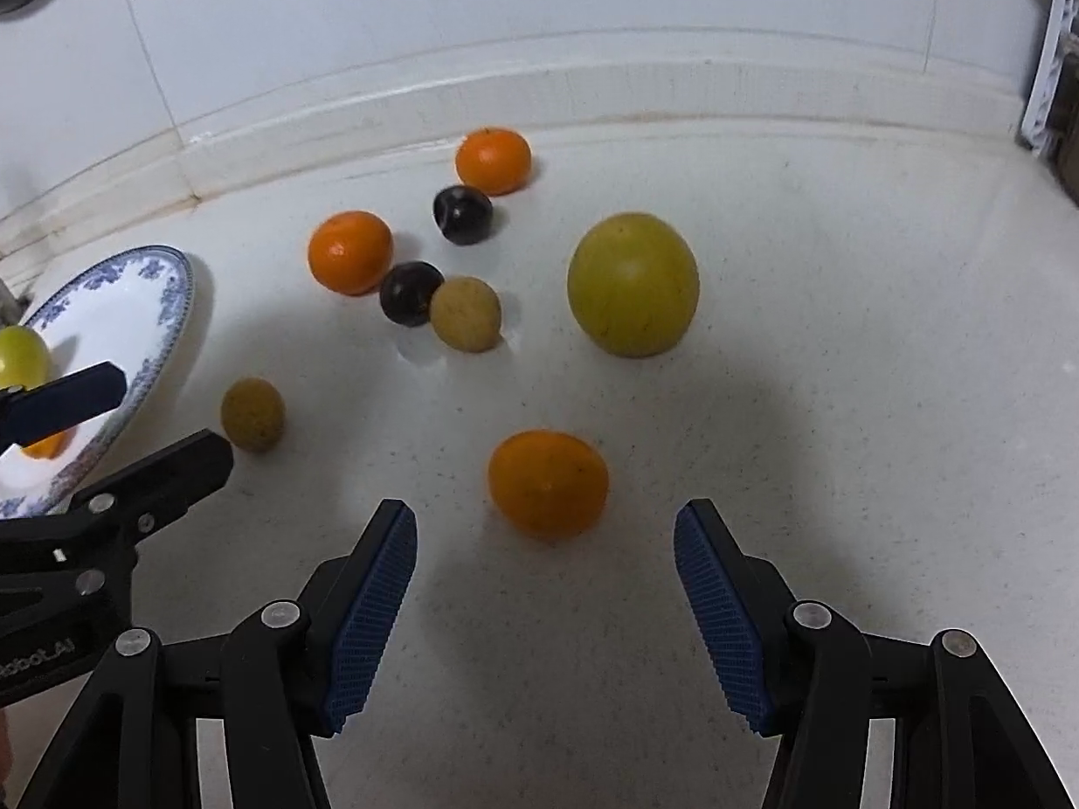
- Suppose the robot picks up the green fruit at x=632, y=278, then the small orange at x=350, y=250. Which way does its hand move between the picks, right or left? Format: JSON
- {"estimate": "left"}
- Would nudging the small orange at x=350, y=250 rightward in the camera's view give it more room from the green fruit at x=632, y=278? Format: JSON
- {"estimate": "no"}
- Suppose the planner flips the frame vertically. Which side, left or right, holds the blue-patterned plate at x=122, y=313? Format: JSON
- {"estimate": "left"}
